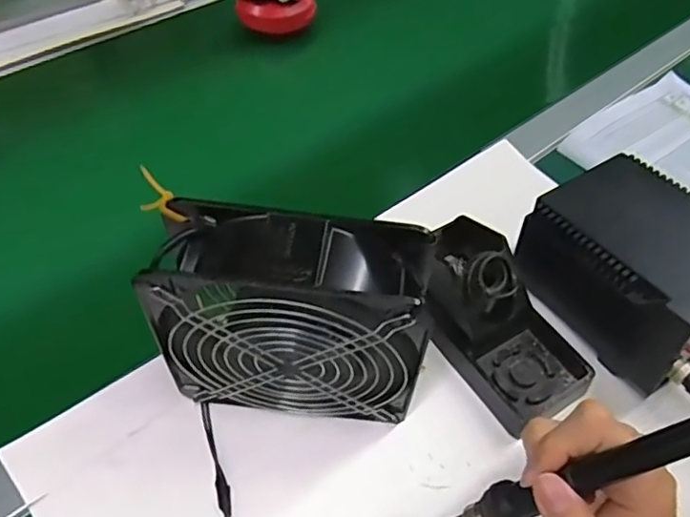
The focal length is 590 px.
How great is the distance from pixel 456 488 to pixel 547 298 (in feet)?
0.531

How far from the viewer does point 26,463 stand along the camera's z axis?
0.372 meters

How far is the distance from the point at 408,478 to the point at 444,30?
85.3cm

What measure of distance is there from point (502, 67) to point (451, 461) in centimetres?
78.6

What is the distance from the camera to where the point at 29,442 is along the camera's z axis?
376 millimetres

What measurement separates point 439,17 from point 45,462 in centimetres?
91.6

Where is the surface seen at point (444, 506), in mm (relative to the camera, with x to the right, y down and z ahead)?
(61, 152, 361)

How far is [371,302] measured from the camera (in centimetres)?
29.1

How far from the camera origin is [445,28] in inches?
40.33

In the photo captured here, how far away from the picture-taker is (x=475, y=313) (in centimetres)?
40.2

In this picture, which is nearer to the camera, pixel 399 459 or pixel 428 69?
pixel 399 459

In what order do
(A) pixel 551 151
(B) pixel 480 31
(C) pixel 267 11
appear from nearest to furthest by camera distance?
(A) pixel 551 151 < (C) pixel 267 11 < (B) pixel 480 31

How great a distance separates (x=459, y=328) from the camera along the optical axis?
417 millimetres

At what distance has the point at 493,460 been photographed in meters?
0.380

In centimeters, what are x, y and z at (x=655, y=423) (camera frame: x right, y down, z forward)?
(22.7, 12.1, 42.3)

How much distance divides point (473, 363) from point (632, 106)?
0.375 m

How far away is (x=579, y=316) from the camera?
42.7cm

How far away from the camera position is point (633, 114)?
0.602m

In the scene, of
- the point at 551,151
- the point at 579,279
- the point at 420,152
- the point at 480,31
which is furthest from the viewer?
the point at 420,152

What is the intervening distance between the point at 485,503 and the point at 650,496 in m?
0.076

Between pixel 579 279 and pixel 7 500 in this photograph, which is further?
pixel 579 279

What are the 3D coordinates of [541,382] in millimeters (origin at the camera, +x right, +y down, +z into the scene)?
(139, 88, 413)

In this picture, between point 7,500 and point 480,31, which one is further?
point 480,31
